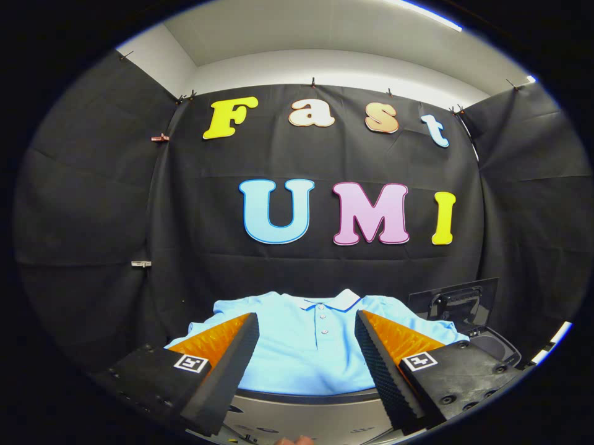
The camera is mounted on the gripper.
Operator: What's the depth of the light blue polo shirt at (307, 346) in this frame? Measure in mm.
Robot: 218 mm
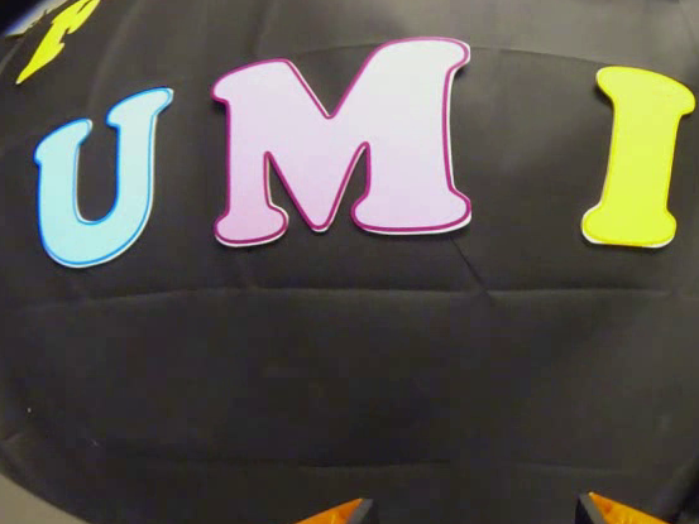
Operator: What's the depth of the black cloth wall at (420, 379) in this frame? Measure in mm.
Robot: 558 mm
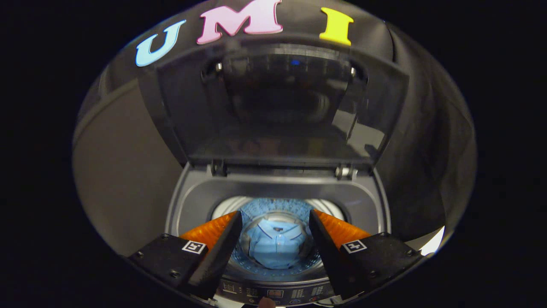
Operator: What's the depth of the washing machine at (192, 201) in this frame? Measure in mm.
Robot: 213 mm
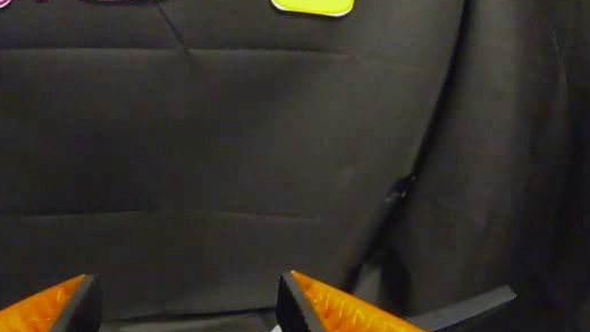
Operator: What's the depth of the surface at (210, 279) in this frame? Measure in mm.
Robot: 776 mm
